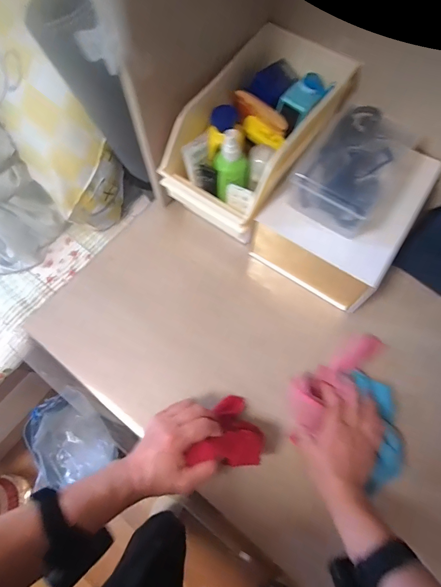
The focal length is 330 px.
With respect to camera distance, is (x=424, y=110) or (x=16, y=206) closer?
(x=424, y=110)

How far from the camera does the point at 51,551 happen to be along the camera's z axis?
0.322 m

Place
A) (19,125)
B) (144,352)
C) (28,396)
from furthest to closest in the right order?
(28,396) → (19,125) → (144,352)

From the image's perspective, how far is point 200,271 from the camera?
537 millimetres

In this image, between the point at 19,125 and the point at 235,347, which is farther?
the point at 19,125

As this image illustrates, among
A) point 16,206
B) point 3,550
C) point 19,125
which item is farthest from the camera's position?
point 16,206

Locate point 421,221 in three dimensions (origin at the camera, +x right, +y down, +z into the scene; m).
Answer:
(0.329, -0.118, 0.543)

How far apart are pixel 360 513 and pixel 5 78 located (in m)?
0.972

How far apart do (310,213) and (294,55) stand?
0.861 ft

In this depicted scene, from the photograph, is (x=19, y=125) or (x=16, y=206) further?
(x=16, y=206)

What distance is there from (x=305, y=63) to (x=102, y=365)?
558mm

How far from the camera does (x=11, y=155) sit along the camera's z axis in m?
0.811

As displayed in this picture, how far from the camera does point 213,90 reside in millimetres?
453

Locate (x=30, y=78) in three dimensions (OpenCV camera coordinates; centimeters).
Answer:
(-37.6, -42.6, 65.5)

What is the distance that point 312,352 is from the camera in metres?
0.526

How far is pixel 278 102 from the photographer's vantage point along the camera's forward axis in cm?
49.9

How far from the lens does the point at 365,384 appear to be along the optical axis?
46.5cm

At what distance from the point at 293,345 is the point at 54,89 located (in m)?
0.689

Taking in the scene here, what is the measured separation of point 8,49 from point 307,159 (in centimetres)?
66.6

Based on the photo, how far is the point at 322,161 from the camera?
445 millimetres

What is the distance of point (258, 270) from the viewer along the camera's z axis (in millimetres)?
555

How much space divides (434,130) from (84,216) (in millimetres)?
715

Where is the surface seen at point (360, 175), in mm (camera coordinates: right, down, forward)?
(196, -165, 463)
